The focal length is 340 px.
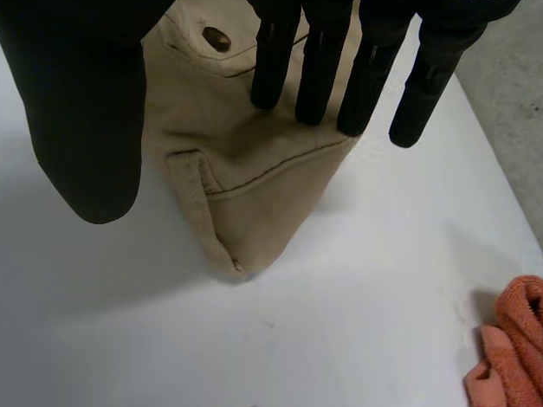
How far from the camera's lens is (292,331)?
0.538ft

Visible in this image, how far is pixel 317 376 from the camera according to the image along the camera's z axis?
0.163m

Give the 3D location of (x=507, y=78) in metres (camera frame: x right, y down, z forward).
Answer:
(0.390, -0.207, 0.559)

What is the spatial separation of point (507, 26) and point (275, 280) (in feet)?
2.081

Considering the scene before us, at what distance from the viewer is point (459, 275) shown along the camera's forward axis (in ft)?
0.981

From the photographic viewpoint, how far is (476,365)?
0.258 m

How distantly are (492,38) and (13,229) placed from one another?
70.7cm

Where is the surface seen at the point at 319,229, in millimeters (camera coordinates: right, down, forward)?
(29, 16, 203)

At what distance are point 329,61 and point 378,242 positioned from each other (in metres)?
0.144

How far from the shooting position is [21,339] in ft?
0.404

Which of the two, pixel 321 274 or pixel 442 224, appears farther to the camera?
pixel 442 224

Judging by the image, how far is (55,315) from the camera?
5.15 inches

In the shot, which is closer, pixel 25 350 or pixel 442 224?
pixel 25 350

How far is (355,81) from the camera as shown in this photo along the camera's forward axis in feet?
0.411

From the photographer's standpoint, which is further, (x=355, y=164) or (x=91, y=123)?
(x=355, y=164)

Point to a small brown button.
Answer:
[216, 37]

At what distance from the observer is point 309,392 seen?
157 millimetres

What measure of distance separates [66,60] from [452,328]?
28.9 centimetres
